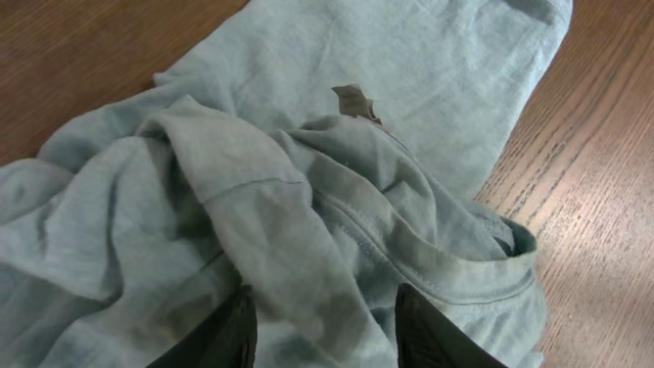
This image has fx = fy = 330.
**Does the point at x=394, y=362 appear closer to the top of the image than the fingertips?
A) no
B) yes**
A) no

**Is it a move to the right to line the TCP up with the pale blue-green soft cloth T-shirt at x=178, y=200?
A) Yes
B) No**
B) No

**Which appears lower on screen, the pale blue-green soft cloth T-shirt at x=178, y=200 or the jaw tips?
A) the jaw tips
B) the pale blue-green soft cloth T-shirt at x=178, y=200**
A) the jaw tips

